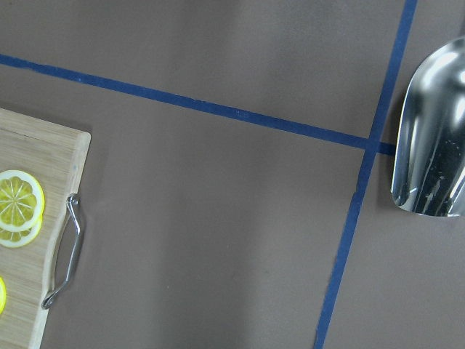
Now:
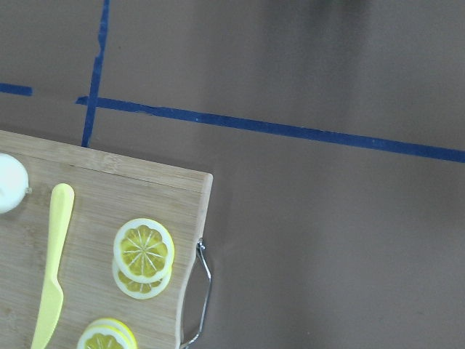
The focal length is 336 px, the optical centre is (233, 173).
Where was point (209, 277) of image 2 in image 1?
[77, 228]
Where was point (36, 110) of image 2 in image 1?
out of view
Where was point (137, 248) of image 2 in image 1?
[9, 198]
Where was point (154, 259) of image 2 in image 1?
[24, 209]
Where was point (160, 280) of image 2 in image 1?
[29, 229]
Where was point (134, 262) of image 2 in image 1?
[5, 211]
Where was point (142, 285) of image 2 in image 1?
[12, 234]
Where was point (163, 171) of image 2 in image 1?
[39, 126]
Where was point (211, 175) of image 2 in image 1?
[88, 134]
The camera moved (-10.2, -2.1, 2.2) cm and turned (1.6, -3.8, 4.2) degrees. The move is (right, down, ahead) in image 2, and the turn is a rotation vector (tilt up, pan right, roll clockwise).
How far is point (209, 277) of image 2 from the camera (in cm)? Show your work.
Same point in image 1: (77, 228)
Lens distortion: small
With the camera's turn undone = (77, 228) rotated by (-1.6, 3.8, -4.2) degrees = (107, 246)
Parallax in x = 107 - 209 = -102 px
Pixels from centre = 107 - 233 = -126 px
Depth = (focal length * move right - pixels from centre * move ahead) / parallax = (336 * (-10.2) - (-126) * 2.2) / (-102) = (-3427.2 - (-277.2)) / (-102) = -3150 / (-102) = 30.9 cm
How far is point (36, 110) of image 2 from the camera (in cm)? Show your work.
Same point in image 1: out of view, so can't triangulate
Estimated depth: about 35.7 cm
